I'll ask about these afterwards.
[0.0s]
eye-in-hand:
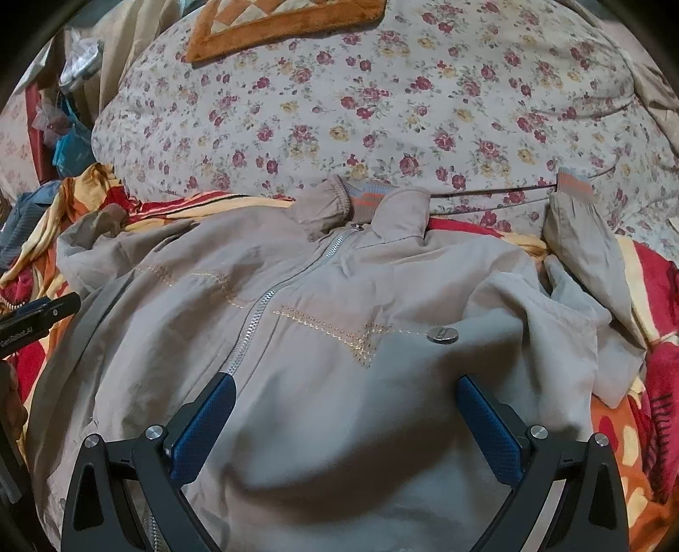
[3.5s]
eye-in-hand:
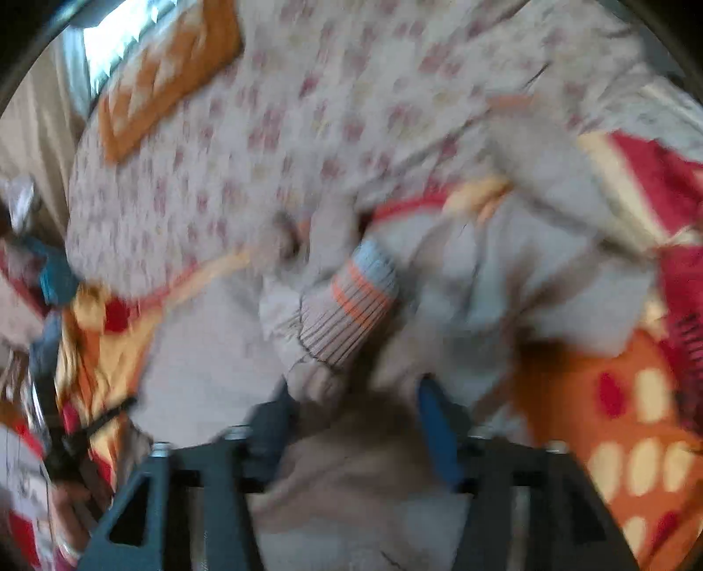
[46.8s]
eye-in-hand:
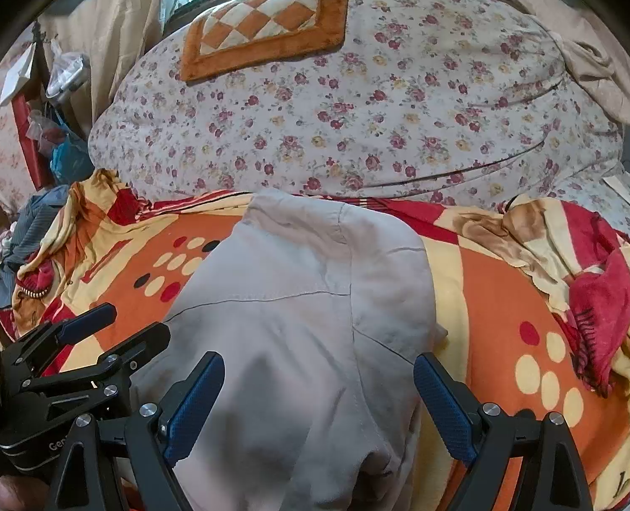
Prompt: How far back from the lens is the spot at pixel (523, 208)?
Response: About 32.3 centimeters.

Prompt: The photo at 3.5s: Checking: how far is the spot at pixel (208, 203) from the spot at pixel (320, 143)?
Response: About 20.0 centimeters.

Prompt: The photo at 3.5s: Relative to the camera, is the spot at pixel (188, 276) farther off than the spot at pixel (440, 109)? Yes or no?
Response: Yes.

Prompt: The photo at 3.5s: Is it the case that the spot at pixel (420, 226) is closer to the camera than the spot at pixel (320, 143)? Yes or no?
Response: Yes.

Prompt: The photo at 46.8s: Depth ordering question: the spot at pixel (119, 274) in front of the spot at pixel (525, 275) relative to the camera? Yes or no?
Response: No.

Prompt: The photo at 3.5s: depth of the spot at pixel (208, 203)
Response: About 35.3 centimeters.

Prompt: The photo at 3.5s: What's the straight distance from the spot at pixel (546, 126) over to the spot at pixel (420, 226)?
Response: About 18.4 centimeters.

